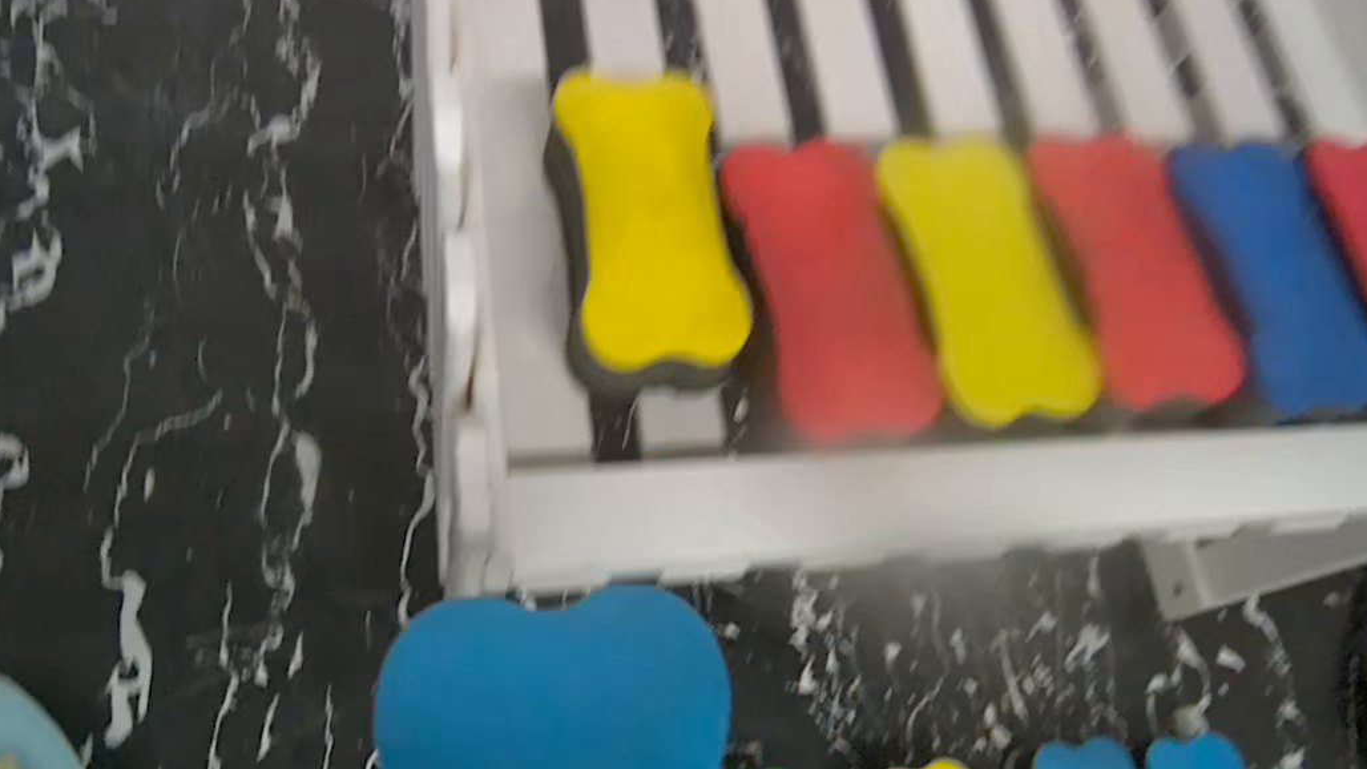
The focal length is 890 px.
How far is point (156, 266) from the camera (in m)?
0.339
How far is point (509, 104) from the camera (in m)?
0.224
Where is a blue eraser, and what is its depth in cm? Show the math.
Pixel: (1245, 194)
Edge pixels: (1228, 148), (1339, 412)
Size in pixels = √((1339 - 1228)² + (412 - 148)²) = 286 px
Actual size ≈ 6.7 cm
Depth = focal length × actual size / size in pixels = 890 × 6.7 / 286 = 20.8 cm
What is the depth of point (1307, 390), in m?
0.205
